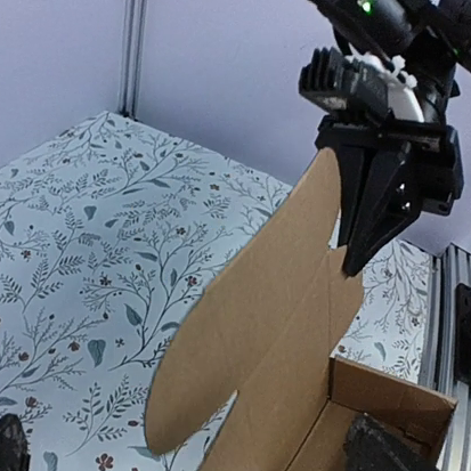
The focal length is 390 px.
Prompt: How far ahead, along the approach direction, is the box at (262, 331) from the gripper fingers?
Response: 2.6 in.

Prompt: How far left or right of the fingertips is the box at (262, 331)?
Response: Right: 1.3 in.

